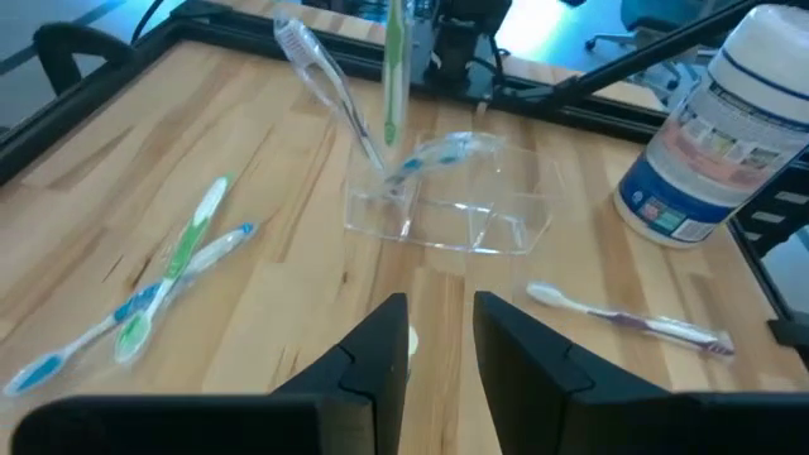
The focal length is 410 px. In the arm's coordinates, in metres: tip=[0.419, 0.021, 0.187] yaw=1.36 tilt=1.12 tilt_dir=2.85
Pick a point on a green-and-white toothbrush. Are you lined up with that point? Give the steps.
Green-and-white toothbrush: at (133, 335)
Going straight down, the gripper lands: below the picture
Gap right in the picture ≈ -0.159 m
Gap up in the picture ≈ 0.068 m
Picture right, in the arm's axes = (cos(yaw), sin(yaw)) = (cos(1.36), sin(1.36)) = (0.209, 0.978)
Picture up, in the arm's axes = (-sin(yaw), cos(yaw)) = (-0.978, 0.209)
Move = gap right × picture right + gap up × picture up = -0.159 × (0.209, 0.978) + 0.068 × (-0.978, 0.209) = (-0.100, -0.141) m
New position = tip + move = (0.419, 0.021) + (-0.100, -0.141) = (0.319, -0.120) m
Length of the move = √((-0.100)² + (-0.141)²) = 0.173 m
Lined up (within 0.02 m)? 0.173 ≥ 0.02, so no
